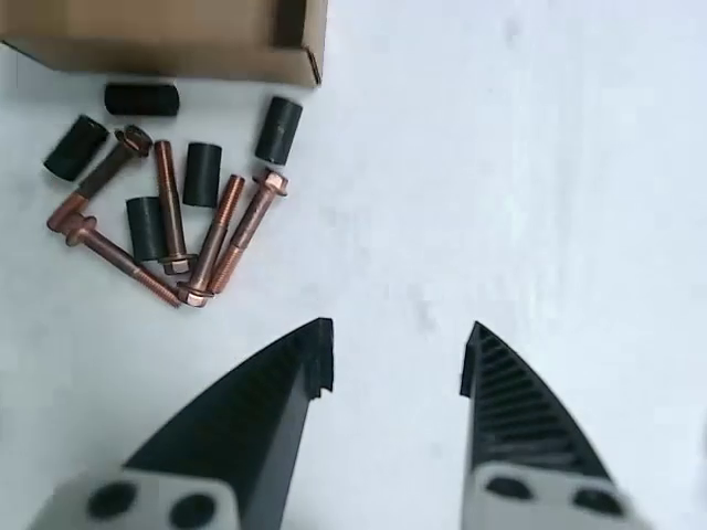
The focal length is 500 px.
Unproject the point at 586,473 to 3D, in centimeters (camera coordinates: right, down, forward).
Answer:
(3.7, 3.4, 8.2)

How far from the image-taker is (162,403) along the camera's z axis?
28.3cm

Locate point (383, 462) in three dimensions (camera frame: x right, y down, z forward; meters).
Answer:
(0.012, 0.111, 0.281)

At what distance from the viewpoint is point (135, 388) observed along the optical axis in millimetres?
283

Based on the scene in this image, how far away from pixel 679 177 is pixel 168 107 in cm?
27.4

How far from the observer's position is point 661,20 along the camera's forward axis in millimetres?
265

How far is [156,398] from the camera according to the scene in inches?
11.14

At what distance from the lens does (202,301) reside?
267 mm

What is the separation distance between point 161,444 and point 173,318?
20.3 cm

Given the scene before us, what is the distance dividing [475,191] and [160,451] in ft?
0.722

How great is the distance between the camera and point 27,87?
0.278m

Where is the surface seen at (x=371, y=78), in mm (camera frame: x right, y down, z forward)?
(5, -102, 272)

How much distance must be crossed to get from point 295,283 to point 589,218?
0.537ft

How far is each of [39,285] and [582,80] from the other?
32.0 cm

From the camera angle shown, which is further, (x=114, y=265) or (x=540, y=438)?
(x=114, y=265)

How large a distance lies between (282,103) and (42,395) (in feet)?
0.704

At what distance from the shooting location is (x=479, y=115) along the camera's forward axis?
27.0 cm

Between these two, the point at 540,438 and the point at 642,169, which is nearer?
the point at 540,438

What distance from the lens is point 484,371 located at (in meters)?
0.112

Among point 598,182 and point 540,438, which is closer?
point 540,438

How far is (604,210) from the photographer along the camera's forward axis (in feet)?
0.882
